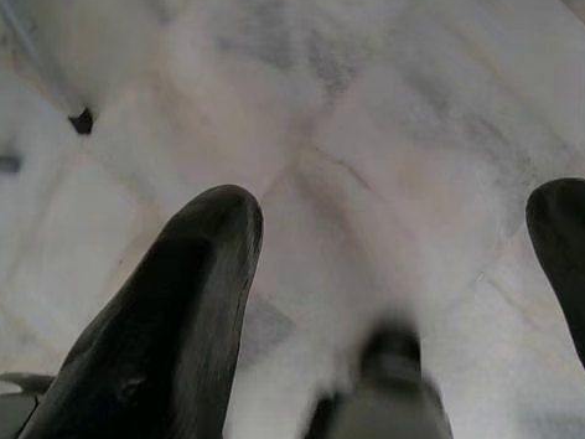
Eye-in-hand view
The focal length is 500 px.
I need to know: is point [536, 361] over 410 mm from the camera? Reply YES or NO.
YES

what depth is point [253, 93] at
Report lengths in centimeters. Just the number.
67.5

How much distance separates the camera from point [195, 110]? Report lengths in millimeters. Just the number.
693

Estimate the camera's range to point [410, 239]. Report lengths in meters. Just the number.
0.625

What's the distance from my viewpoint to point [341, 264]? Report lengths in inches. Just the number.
25.3

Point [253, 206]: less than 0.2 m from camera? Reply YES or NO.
YES

